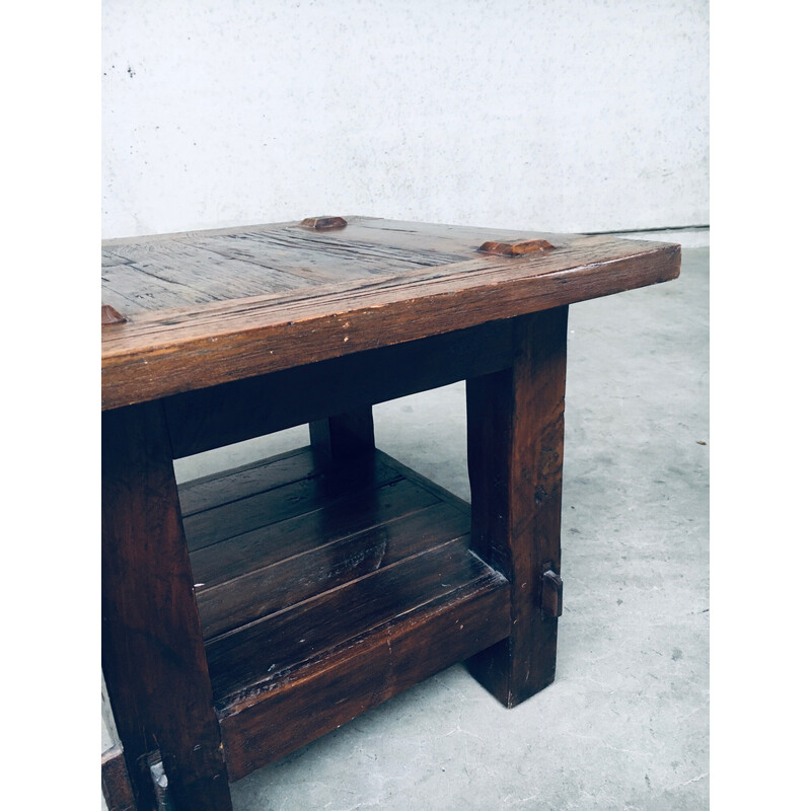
Width of the table leg near (522, 499) please. (in centimeters)
Answer:
8.5
Determine the length of the table leg near (522, 499). (in centimeters)
Answer:
38.9
What's the distance between the table leg near (522, 499) and the table top near (333, 294), in centimeters?
Answer:
31.4
